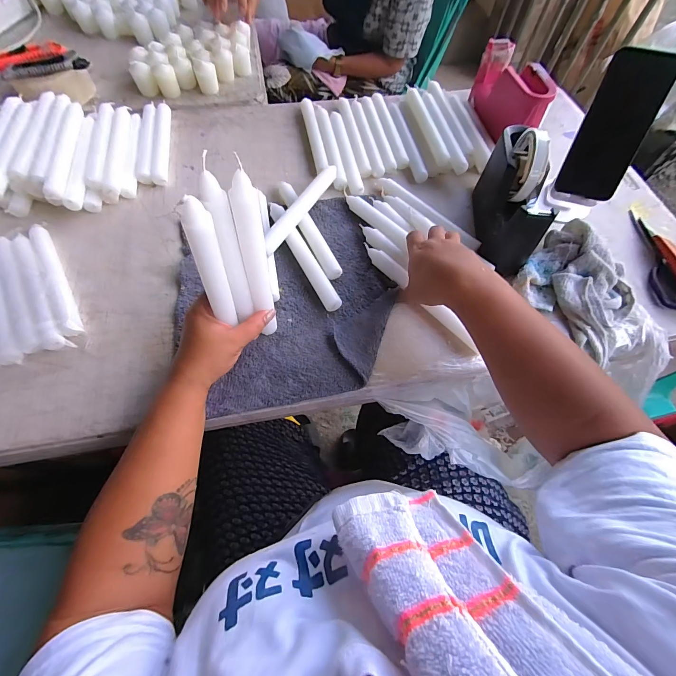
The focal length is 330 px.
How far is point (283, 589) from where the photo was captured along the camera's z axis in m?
0.226

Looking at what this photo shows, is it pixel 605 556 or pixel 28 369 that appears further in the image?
pixel 28 369

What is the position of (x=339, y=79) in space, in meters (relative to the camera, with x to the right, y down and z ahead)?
(0.005, -0.784, 1.015)

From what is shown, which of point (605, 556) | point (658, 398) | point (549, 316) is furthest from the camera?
point (658, 398)

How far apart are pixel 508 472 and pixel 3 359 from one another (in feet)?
2.387

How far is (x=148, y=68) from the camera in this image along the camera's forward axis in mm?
611

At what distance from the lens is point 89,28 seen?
2.383ft

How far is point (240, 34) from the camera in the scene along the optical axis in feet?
2.190

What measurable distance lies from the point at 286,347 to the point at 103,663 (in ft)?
0.943

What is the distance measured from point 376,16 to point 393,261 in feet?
2.850

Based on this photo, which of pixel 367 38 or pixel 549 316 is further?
pixel 367 38

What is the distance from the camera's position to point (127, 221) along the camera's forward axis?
0.497 metres

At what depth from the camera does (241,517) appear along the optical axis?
1.452 feet

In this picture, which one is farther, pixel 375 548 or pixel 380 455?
pixel 380 455

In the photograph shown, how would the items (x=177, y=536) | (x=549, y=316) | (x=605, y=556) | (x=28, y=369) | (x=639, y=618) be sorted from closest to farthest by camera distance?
(x=639, y=618) → (x=605, y=556) → (x=177, y=536) → (x=28, y=369) → (x=549, y=316)

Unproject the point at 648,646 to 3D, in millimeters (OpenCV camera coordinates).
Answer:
(134, 134, 145)

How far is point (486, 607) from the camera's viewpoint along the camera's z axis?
168mm

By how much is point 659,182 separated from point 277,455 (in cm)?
239.3

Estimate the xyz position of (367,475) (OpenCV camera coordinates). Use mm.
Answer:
(46, 214, 522)

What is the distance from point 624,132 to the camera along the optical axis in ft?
1.409

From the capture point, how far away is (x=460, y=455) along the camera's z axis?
0.447m

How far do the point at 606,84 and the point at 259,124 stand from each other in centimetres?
52.8
